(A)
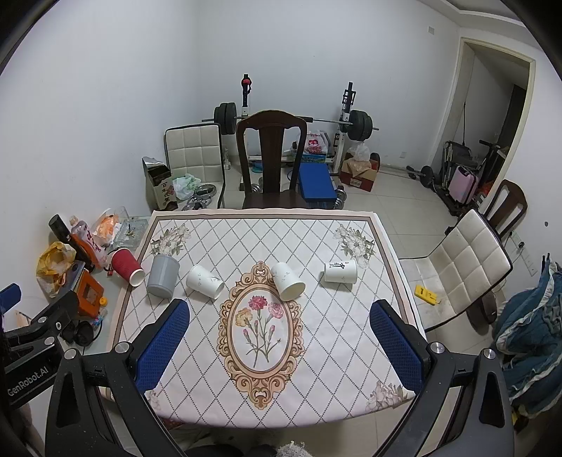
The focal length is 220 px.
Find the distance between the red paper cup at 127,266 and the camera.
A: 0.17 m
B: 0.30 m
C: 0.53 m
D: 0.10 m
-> C: 0.53 m
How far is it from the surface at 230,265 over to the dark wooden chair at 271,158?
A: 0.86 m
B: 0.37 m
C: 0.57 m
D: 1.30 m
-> A: 0.86 m
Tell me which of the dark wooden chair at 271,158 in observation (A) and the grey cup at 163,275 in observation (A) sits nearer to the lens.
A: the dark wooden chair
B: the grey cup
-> B: the grey cup
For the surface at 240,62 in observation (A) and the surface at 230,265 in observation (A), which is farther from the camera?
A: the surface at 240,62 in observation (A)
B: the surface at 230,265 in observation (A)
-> A: the surface at 240,62 in observation (A)
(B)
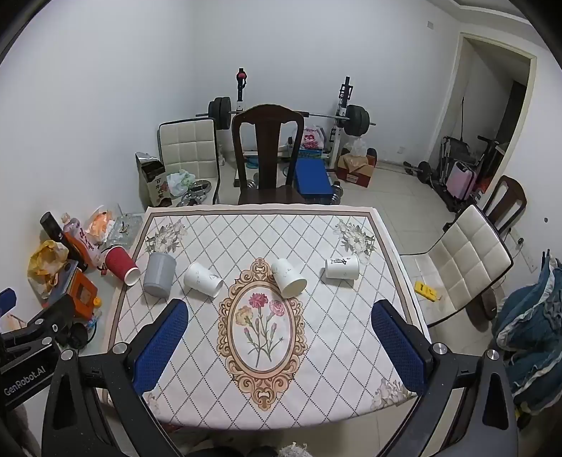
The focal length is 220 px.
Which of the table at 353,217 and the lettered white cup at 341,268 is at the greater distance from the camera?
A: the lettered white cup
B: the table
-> B: the table
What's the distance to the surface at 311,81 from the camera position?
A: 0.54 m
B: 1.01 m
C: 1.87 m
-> C: 1.87 m
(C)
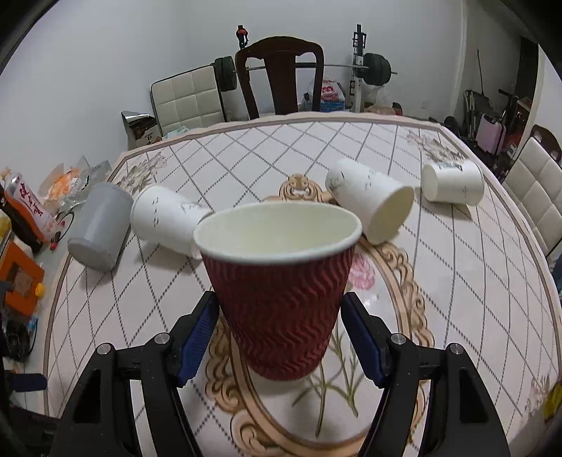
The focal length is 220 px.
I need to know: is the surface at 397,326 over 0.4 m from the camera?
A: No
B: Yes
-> A: No
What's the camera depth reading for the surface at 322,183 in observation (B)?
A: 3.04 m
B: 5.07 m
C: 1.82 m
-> C: 1.82 m
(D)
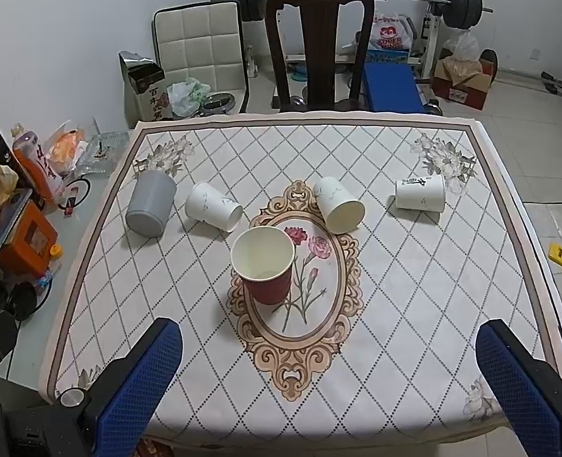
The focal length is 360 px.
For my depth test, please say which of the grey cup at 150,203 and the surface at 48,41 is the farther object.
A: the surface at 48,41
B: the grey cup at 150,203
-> A: the surface at 48,41
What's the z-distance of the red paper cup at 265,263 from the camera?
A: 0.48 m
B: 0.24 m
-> A: 0.48 m
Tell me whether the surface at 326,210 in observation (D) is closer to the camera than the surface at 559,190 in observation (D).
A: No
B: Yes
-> B: Yes
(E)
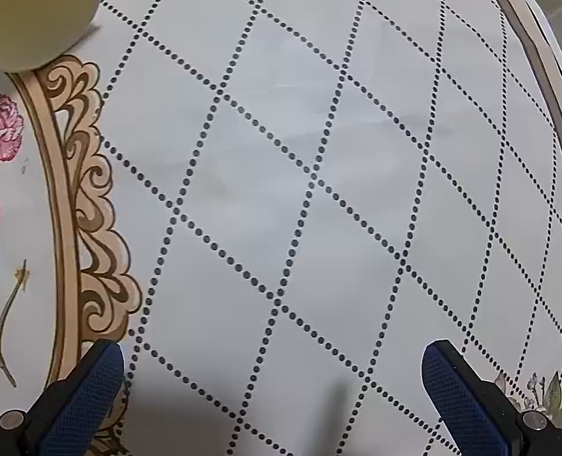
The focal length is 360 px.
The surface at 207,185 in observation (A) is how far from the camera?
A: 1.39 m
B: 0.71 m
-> A: 1.39 m
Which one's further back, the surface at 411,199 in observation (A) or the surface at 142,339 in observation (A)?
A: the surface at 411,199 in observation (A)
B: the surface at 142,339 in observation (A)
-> A: the surface at 411,199 in observation (A)
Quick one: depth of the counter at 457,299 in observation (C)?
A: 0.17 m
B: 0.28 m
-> A: 0.17 m
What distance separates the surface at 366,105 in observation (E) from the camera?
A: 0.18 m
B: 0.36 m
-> A: 0.18 m
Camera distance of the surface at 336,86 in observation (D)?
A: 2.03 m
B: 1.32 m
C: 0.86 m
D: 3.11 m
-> A: 2.03 m
